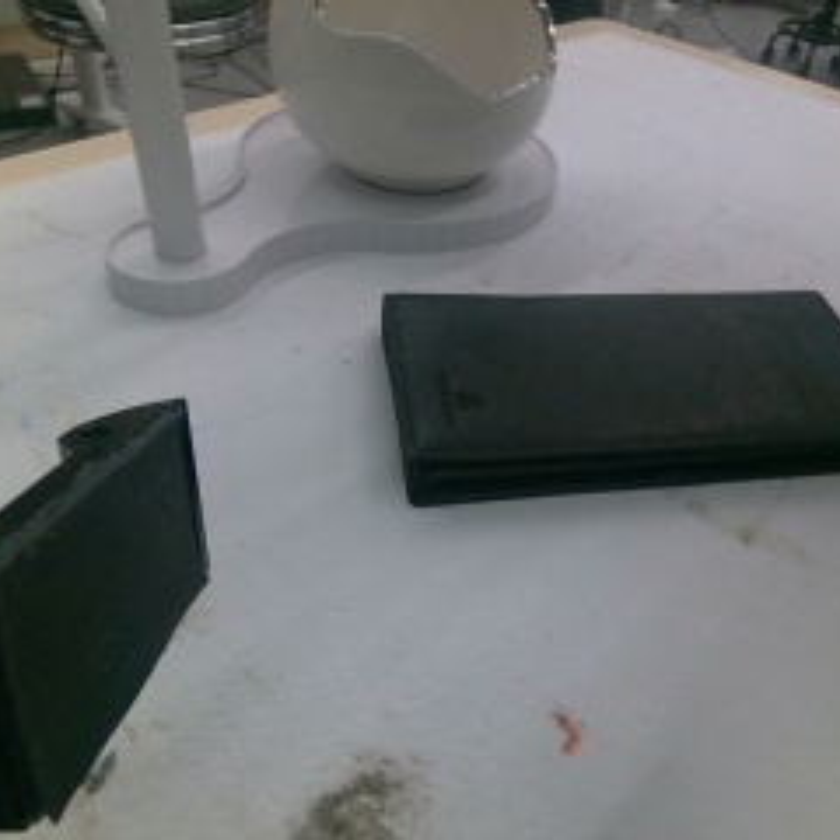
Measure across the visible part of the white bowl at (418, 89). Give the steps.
Physical size: about 12.0 cm
Opposite edges: (281, 96), (547, 96)
Size in the image = 547 - 281 = 266 px
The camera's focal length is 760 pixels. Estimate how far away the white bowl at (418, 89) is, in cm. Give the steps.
Distance from the camera = focal length * physical size / size in the image = 760 * 12.0 / 266 = 34.3 cm
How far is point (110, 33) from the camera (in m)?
0.255
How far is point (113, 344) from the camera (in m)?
0.283
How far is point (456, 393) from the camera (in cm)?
25.3
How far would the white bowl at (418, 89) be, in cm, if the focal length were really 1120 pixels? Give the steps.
Distance from the camera = focal length * physical size / size in the image = 1120 * 12.0 / 266 = 50.5 cm
